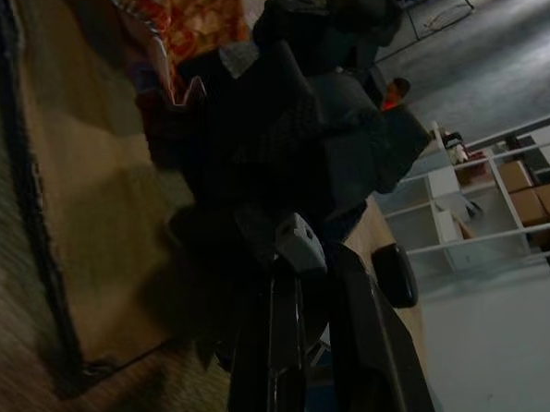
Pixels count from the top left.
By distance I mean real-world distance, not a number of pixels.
> Please give distance of point <167, 129> from point <152, 334>. A rough figure will do. Reply in plain English.
Measured point to point, point <167, 129> and point <152, 334> are 7cm apart.
> quick check: point <331, 262> or point <94, 110> closer to cam? Reply in plain English.
Of the two, point <331, 262> and point <94, 110>, the one nearest the camera is point <331, 262>.
> Point <334, 158> or point <93, 258>: which one is nearer the camera? Reply in plain English.
Of point <93, 258> and point <334, 158>, the one nearer the lens is point <93, 258>.
> Can you tell how far point <162, 385> is from the camera? A rough figure will do. Reply in plain English.
In this image, the depth of point <162, 385> is roughly 10cm.
> I'd like to know which is nearer the camera: point <152, 334> or point <167, 129>. Reply in plain English.
Between point <152, 334> and point <167, 129>, the one closer to the camera is point <152, 334>.
> Next, the distance between point <93, 258> and point <331, 262>. A rough figure will do. Reply in plain English.
Point <93, 258> and point <331, 262> are 6cm apart.
